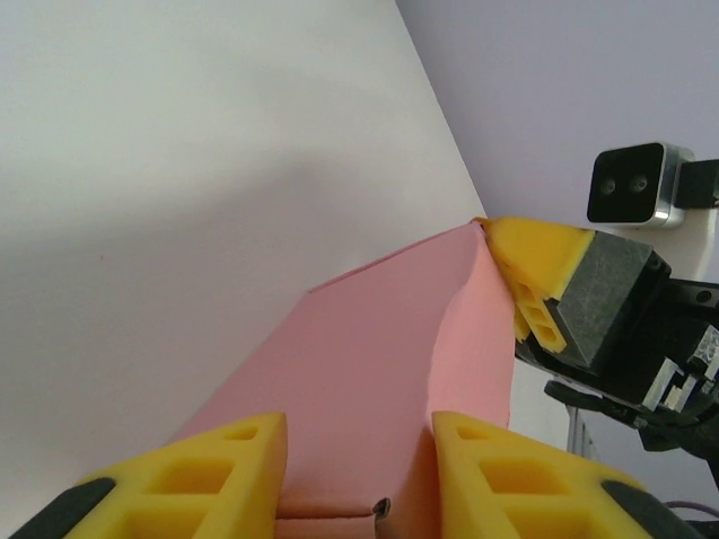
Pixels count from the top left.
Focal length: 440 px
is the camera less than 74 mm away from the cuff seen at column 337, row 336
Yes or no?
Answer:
Not in view
